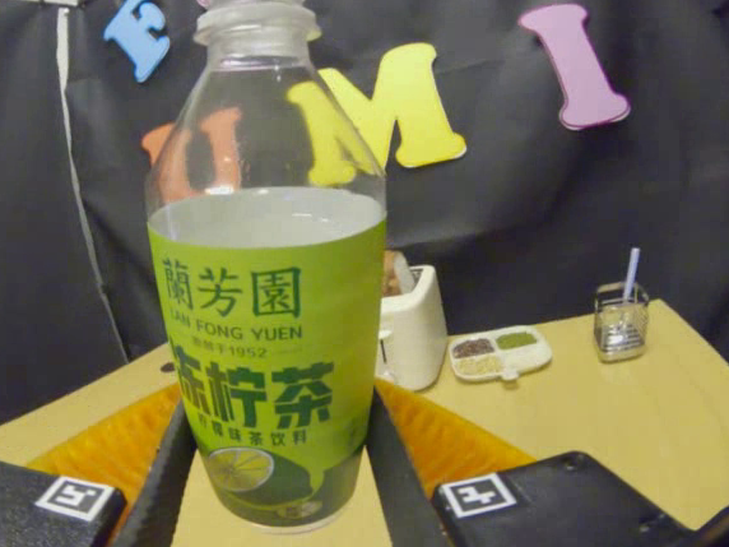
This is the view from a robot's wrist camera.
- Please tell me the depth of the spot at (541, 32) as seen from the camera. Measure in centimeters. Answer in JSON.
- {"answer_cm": 64.4}
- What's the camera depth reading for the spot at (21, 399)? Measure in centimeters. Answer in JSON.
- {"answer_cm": 81.3}
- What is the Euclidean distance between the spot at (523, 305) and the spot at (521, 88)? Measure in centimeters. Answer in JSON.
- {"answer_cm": 49.9}
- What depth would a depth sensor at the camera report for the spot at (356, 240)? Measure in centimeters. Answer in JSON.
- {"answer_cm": 9.2}
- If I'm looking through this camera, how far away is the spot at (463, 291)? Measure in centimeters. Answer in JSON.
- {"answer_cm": 84.0}
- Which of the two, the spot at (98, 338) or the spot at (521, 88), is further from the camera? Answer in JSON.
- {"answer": "spot at (98, 338)"}
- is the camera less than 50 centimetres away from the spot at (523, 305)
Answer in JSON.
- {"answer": false}
